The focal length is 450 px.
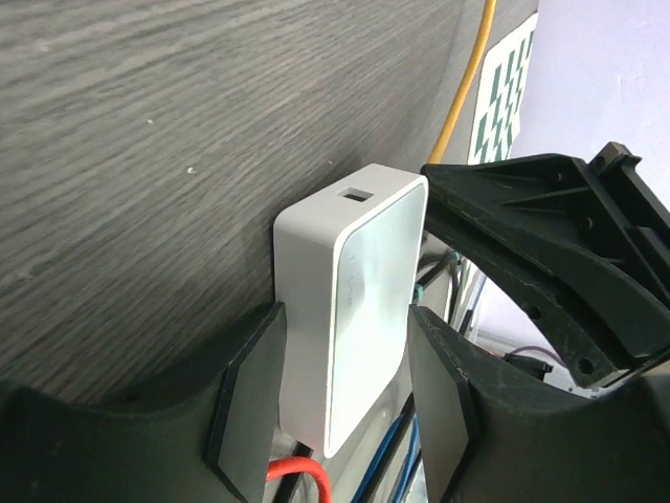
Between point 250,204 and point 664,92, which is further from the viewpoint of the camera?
point 664,92

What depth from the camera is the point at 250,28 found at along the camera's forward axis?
108 mm

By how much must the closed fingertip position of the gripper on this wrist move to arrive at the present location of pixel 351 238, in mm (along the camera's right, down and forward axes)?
(2, -22, -22)

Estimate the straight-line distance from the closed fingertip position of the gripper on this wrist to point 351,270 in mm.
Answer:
20

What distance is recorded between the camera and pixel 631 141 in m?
0.658

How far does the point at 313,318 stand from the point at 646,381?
110 mm

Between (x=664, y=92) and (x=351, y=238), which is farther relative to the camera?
(x=664, y=92)

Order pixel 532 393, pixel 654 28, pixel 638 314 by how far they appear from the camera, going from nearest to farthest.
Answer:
pixel 532 393 → pixel 638 314 → pixel 654 28

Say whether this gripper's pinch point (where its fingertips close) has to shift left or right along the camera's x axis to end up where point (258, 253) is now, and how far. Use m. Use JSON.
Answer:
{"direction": "left", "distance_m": 0.025}

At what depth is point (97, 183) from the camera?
0.082 metres

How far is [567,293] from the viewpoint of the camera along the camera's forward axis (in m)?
0.201

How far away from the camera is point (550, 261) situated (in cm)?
19.4

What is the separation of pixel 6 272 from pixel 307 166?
0.093 meters

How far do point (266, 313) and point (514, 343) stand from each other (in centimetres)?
98.9

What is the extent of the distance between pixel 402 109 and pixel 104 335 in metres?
0.171

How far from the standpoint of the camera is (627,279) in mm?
177

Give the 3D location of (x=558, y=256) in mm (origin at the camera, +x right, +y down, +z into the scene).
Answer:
(97, 2, 192)

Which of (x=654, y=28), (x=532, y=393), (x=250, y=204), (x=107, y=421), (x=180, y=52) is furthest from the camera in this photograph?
(x=654, y=28)

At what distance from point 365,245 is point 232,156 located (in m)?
0.047

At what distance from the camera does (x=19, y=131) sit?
0.225 ft

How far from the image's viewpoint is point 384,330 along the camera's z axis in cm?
17.7

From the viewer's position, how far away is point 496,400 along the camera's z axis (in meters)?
0.065

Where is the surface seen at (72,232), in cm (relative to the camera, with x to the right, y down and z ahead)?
(-4.6, -0.3, 8.0)

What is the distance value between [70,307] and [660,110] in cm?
76.9

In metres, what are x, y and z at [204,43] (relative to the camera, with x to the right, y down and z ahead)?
(-0.027, -0.044, 0.096)

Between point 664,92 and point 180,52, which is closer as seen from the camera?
point 180,52

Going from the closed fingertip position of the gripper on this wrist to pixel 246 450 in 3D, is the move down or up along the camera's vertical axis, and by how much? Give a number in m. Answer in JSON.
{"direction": "down", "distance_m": 0.022}
